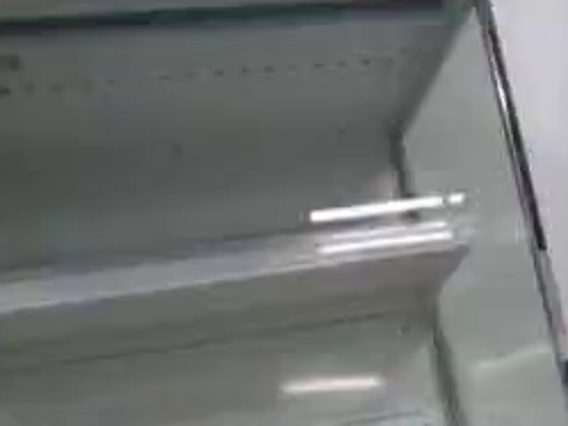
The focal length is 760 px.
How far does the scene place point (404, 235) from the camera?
116.0 cm

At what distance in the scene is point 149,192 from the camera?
1.53 meters

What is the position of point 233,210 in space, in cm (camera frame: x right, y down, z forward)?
(-9.6, -0.2, 154.1)

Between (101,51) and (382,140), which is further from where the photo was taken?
(382,140)

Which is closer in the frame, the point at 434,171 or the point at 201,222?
the point at 434,171

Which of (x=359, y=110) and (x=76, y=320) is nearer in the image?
(x=76, y=320)

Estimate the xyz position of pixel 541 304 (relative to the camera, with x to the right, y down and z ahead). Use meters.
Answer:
(0.349, 0.123, 0.982)

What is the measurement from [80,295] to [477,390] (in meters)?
0.66

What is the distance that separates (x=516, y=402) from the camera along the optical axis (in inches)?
42.80

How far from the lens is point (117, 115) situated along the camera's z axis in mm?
1383

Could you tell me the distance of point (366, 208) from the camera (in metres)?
1.56

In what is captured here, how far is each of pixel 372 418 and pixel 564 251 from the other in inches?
26.25

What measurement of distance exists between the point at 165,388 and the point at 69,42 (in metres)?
0.62

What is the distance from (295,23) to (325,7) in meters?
0.05

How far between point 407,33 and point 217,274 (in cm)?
50.2

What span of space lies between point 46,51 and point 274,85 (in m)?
0.38

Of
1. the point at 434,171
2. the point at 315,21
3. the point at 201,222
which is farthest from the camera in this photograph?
the point at 201,222

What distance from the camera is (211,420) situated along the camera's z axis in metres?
1.38

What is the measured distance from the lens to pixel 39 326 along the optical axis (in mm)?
1255

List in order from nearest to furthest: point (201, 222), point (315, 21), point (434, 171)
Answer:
point (315, 21), point (434, 171), point (201, 222)

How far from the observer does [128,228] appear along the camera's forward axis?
4.946ft

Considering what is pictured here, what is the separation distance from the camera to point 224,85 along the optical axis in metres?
1.33

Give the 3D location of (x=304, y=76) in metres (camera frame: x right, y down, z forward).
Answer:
(0.040, -0.236, 1.338)
